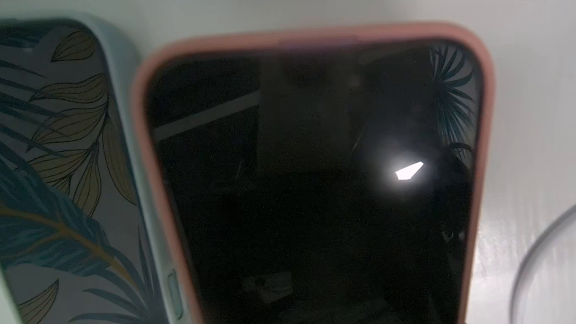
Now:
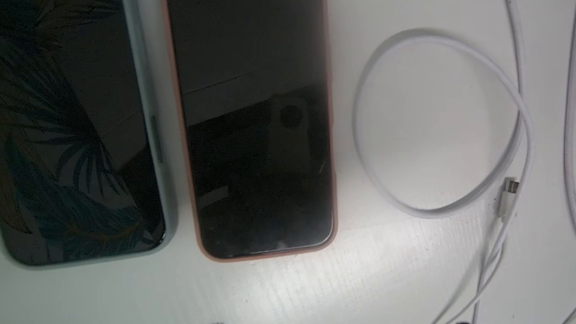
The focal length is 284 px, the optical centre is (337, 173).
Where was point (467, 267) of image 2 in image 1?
out of view
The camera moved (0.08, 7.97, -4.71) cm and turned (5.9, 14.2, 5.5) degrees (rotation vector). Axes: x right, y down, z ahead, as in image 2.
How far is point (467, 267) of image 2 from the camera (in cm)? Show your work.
In image 1: out of view, so can't triangulate
Depth by eye ≈ 18.7 cm
